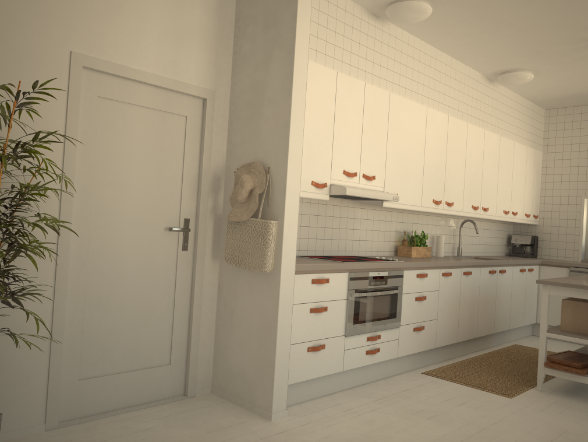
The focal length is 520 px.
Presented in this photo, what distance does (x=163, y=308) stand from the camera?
10.8 ft

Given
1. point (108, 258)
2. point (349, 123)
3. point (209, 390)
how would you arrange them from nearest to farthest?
point (108, 258) → point (209, 390) → point (349, 123)

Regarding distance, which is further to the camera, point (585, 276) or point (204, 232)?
point (585, 276)

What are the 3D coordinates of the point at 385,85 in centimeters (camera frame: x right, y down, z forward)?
(75, -112, 426)

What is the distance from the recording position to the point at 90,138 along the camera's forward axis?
289 centimetres

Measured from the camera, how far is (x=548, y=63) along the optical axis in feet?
16.6

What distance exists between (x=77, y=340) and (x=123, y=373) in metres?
0.37

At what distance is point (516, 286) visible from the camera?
580cm

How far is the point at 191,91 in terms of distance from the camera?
3.30 meters

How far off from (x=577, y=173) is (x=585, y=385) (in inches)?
126

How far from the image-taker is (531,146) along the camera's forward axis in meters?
6.57

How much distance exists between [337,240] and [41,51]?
264 centimetres

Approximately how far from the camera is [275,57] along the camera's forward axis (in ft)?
10.6

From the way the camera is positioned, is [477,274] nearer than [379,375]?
No

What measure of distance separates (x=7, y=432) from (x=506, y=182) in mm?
5417

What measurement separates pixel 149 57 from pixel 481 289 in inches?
150

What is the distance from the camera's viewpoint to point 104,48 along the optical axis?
290 centimetres

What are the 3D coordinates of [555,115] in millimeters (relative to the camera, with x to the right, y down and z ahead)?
(3421, -1374, 6742)

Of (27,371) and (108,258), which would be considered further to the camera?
(108,258)

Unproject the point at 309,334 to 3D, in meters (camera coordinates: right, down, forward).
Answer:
(0.10, 0.74, 3.38)

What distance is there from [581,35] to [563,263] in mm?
2795

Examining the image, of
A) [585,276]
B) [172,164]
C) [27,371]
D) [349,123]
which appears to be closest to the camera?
[27,371]

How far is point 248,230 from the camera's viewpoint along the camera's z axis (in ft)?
10.6
